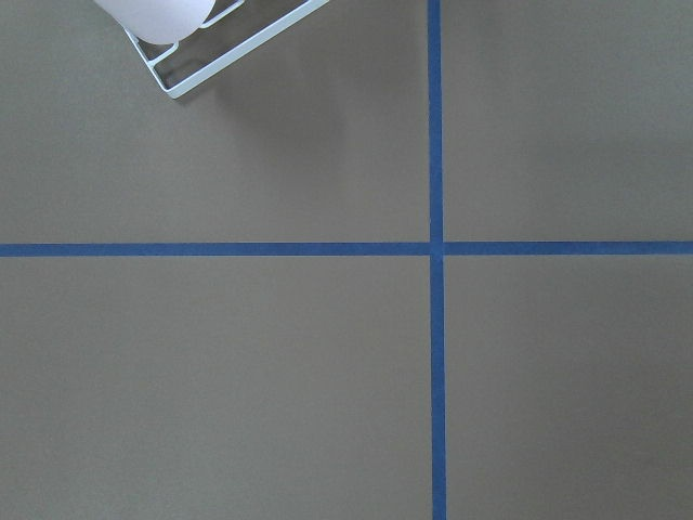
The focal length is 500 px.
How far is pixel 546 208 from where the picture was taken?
37.7 centimetres

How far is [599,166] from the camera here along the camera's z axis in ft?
1.24

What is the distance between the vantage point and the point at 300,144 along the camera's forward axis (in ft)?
1.28

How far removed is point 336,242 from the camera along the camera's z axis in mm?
384

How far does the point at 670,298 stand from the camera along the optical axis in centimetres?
36.7

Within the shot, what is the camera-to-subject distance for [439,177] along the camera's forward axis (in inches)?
15.07

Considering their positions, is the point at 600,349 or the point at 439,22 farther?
the point at 439,22

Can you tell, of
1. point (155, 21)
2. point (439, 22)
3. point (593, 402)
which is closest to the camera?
point (155, 21)

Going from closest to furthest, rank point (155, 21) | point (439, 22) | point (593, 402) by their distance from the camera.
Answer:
point (155, 21)
point (593, 402)
point (439, 22)

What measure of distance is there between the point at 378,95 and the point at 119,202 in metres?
0.22

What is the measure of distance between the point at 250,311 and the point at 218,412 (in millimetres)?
80

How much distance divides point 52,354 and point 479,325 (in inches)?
12.95

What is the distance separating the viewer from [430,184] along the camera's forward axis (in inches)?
15.07

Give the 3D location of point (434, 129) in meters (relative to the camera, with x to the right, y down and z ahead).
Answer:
(0.067, -0.102, 0.385)

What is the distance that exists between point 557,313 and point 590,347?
0.111 feet

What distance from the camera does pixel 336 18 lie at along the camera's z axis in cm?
39.6

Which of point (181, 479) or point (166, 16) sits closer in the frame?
point (166, 16)

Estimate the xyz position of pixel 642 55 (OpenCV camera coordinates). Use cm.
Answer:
(22.4, -15.7, 38.0)

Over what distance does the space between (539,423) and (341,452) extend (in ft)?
0.48

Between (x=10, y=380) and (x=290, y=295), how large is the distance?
23.1 cm

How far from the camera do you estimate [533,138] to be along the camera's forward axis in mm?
381

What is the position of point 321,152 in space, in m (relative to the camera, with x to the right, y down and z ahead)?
(-0.020, -0.086, 0.390)

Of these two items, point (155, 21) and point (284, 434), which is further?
point (284, 434)
